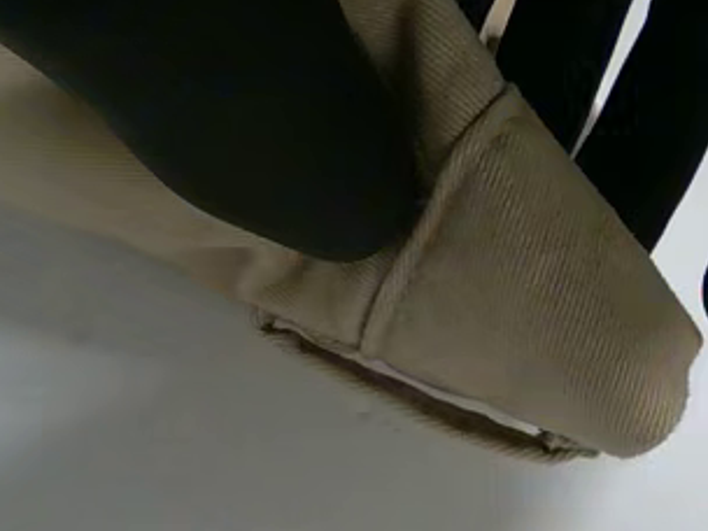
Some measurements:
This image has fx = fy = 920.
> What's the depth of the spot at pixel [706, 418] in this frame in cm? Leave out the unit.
25.2
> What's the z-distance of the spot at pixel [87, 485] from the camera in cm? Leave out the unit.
15.6
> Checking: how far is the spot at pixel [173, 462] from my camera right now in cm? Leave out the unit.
16.6
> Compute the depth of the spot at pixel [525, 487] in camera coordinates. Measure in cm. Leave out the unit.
20.2
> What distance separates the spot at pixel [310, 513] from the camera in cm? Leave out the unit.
17.3
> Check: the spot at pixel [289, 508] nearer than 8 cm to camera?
No
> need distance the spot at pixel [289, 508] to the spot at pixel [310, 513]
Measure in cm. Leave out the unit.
0.4
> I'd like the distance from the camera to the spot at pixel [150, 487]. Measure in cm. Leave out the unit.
16.1
